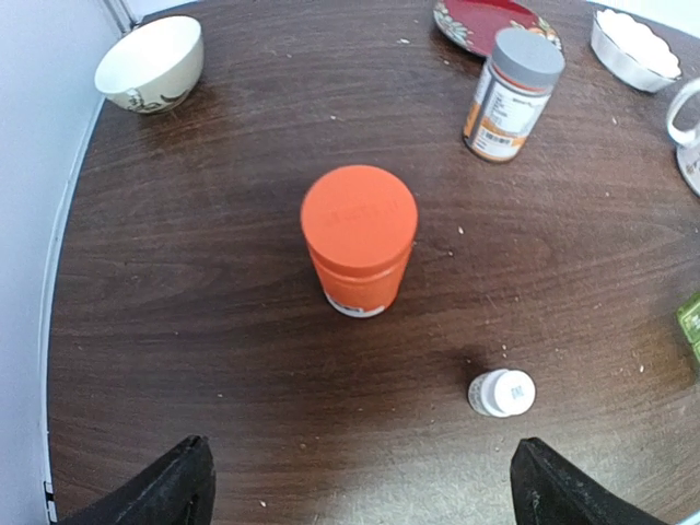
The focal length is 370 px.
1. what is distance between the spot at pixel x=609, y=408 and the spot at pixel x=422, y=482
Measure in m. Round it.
Looks like 0.16 metres.
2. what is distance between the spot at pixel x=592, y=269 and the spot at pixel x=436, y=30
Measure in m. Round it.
Looks like 0.31 metres.
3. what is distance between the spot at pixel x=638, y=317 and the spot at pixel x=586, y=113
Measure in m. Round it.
Looks like 0.22 metres.
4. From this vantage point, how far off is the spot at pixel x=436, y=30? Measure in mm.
It's 360 millimetres away.
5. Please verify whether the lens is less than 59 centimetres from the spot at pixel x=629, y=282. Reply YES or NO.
YES
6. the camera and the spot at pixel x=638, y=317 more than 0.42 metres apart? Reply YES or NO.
NO
